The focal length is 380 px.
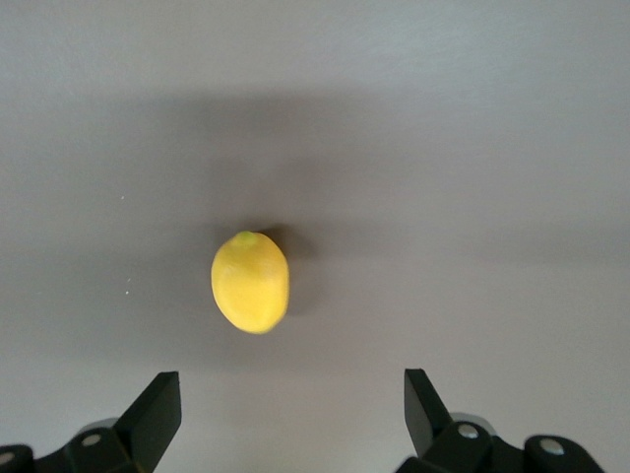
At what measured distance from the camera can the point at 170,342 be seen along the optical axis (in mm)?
396

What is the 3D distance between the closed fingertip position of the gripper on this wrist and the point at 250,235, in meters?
0.173

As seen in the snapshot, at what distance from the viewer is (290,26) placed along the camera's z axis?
0.908 feet

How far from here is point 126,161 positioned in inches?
12.87

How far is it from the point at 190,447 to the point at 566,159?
0.492m

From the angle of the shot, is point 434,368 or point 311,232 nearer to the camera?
point 311,232

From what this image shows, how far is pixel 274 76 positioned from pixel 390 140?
10.2cm

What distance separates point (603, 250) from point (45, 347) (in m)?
0.559

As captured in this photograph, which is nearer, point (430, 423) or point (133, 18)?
point (430, 423)

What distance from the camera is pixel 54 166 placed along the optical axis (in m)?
0.334

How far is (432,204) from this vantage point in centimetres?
31.7

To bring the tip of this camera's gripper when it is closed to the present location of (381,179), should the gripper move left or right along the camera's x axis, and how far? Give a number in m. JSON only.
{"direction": "right", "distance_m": 0.063}

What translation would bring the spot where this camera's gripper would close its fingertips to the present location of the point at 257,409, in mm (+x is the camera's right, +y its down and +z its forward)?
(-56, 130, 256)

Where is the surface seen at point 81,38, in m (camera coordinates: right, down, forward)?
(-0.184, -0.155, 0.293)

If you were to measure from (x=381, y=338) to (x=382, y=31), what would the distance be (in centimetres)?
26.6

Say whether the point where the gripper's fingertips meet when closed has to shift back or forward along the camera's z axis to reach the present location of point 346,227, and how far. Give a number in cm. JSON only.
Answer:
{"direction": "forward", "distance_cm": 16.8}

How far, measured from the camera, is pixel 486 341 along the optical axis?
14.22 inches

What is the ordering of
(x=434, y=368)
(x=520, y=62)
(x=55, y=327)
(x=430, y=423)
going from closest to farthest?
(x=430, y=423) → (x=520, y=62) → (x=434, y=368) → (x=55, y=327)

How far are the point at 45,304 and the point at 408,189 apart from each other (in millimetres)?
381

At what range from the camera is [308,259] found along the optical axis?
13.64 inches

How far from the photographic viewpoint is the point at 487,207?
31.4 cm

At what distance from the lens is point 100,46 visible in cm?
29.4

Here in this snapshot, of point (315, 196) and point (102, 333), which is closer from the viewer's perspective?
point (315, 196)

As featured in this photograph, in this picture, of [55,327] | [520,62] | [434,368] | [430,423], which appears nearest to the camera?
[430,423]

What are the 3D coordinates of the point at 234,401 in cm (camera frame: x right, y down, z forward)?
(-9.1, 18.0, 41.8)

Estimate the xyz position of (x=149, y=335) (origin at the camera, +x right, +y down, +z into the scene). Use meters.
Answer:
(-0.176, 0.102, 0.395)

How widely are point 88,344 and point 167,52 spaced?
0.312m
